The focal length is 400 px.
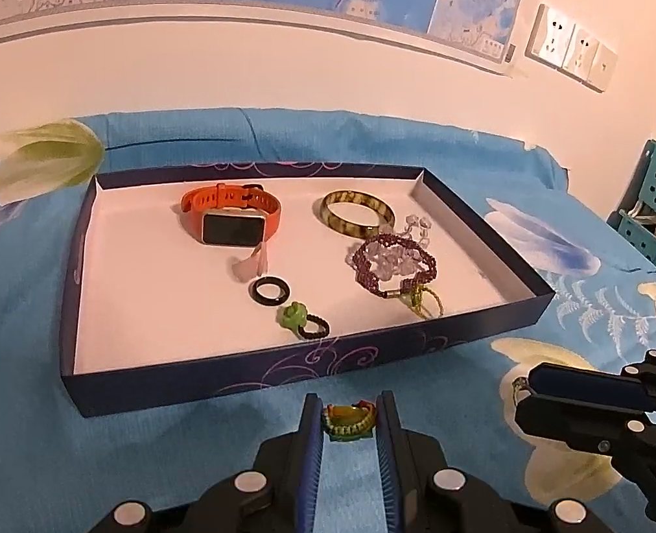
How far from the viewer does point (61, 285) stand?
20.3 cm

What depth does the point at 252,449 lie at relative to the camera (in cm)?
15.8

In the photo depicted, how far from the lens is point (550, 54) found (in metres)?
0.471

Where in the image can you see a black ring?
[269,292]

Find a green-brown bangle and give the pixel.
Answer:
(357,212)

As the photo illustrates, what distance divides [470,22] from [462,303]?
0.370 meters

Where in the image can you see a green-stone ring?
(301,322)

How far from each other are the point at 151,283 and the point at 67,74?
0.242 m

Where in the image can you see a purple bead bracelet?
(396, 264)

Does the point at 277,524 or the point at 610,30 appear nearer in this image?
the point at 277,524

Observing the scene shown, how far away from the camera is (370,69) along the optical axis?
0.410 m

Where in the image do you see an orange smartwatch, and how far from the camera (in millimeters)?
(231, 215), 253 millimeters

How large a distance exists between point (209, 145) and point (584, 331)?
0.375 m

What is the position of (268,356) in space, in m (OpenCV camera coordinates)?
(-0.026, 0.039, 0.169)

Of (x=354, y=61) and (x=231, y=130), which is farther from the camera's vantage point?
(x=354, y=61)

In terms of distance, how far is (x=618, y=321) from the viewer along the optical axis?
29.1cm

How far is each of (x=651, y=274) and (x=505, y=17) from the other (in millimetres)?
390

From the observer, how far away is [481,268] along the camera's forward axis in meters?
0.309

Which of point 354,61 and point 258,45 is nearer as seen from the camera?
point 258,45

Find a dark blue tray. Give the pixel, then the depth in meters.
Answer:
(240, 380), 0.173 meters

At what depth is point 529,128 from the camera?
0.561 meters

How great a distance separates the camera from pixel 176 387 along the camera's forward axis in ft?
0.521

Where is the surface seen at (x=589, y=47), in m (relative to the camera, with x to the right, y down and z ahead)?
(0.425, -0.379, 0.485)
